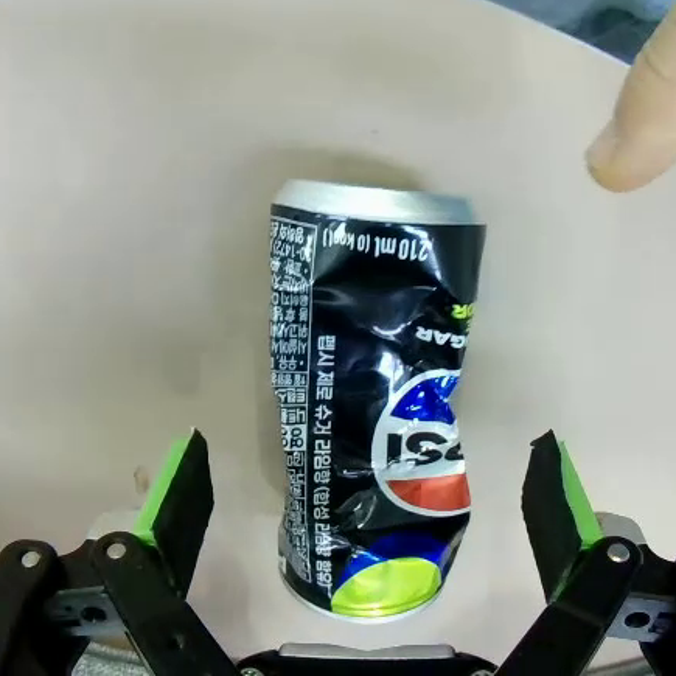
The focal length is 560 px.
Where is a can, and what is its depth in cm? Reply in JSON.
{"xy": [375, 268], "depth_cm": 11.5}
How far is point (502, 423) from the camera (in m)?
0.181
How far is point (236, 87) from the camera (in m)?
0.142
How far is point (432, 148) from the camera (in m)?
0.155
